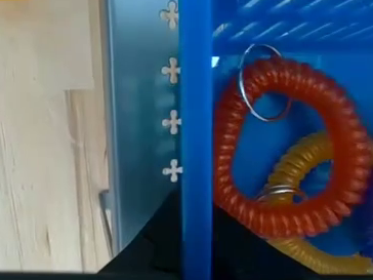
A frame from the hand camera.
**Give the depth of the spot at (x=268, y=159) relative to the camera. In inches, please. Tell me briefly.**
The depth of the spot at (x=268, y=159) is 4.8 in.

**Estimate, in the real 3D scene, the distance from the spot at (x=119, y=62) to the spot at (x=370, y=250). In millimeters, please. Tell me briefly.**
The straight-line distance between the spot at (x=119, y=62) and the spot at (x=370, y=250) is 92 mm.

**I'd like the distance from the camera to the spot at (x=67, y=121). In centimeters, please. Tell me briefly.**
The spot at (x=67, y=121) has a depth from the camera of 24.1 cm.

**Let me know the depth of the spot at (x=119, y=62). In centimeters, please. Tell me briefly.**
In this image, the depth of the spot at (x=119, y=62) is roughly 9.5 cm.

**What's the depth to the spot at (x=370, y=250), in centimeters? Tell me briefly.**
From the viewpoint of this photo, the spot at (x=370, y=250) is 10.3 cm away.

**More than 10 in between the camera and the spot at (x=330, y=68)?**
No.

